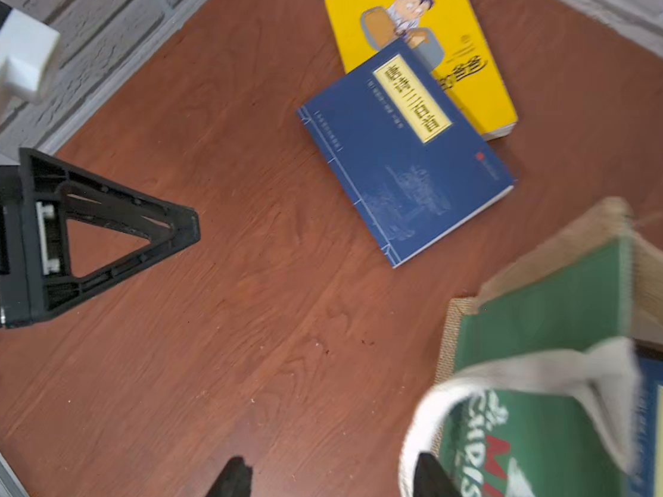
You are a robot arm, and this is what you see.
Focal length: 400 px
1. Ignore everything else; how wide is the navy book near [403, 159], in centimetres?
13.0 cm.
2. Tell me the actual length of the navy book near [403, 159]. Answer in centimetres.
18.3 cm.
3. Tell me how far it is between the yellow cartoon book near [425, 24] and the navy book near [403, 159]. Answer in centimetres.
15.5 cm.
